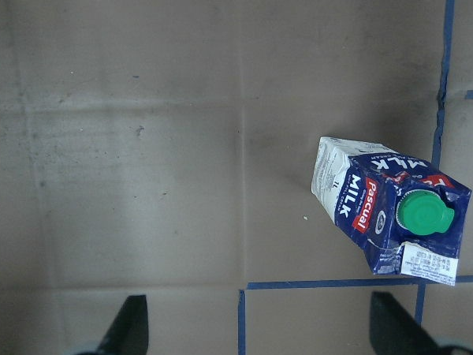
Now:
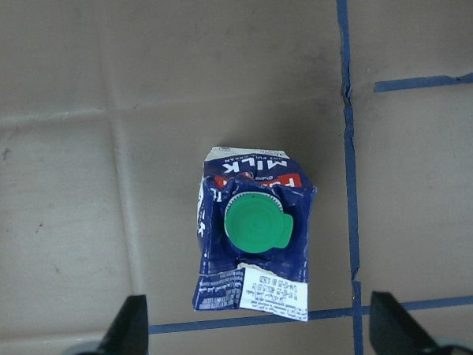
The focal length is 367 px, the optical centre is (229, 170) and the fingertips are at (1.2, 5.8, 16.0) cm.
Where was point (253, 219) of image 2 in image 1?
[424, 210]
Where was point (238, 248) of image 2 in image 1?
[408, 231]
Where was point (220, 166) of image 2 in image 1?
[368, 162]
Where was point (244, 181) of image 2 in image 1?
[416, 181]
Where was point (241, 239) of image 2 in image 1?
[414, 224]
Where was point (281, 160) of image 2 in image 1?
[418, 161]
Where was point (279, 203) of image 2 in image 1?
[440, 199]
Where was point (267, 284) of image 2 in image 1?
[424, 258]
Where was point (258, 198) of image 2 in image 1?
[430, 195]
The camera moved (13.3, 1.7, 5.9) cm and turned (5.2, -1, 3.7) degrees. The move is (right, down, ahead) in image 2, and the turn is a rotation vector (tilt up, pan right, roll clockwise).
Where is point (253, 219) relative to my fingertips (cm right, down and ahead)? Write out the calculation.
Match in image 1: (424, 210)
Lens distortion: small
With the camera's turn undone = (424, 210) rotated by (-5.2, 1, -3.7) degrees = (438, 231)
Disparity in x = 438 - 253 = 185 px
Pixels from centre = 438 - 229 = 209 px
Depth = (focal length * move right - pixels from centre * move ahead) / disparity = (367 * 13.3 - 209 * 5.9) / 185 = (4881.1 - 1233.1) / 185 = 3648 / 185 = 19.7 cm
Right of the camera = (x - centre x) * depth / focal length = (253 - 229) * 19.7 / 367 = 1.3 cm
Down from the camera = (y - centre y) * depth / focal length = (219 - 170) * 19.7 / 367 = 2.6 cm
Offset = (right, down, depth) - fingertips = (1.3, 2.6, 19.7) - (1.2, 5.8, 16.0) = (0.1, -3.2, 3.7) cm
Would closing now pinch that exact spot? no
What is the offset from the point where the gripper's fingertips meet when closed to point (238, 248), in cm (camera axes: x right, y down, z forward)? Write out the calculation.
Match in image 1: (408, 231)
Lens distortion: small
With the camera's turn undone = (408, 231) rotated by (-5.2, 1, -3.7) degrees = (424, 254)
Disparity in x = 424 - 238 = 186 px
Pixels from centre = 424 - 229 = 195 px
Depth = (focal length * move right - pixels from centre * move ahead) / disparity = (367 * 13.3 - 195 * 5.9) / 186 = (4881.1 - 1150.5) / 186 = 3730.6 / 186 = 20.1 cm
Right of the camera = (x - centre x) * depth / focal length = (238 - 229) * 20.1 / 367 = 0.5 cm
Down from the camera = (y - centre y) * depth / focal length = (248 - 170) * 20.1 / 367 = 4.3 cm
Offset = (right, down, depth) - fingertips = (0.5, 4.3, 20.1) - (1.2, 5.8, 16.0) = (-0.7, -1.5, 4.1) cm
Would closing now pinch that exact spot? no
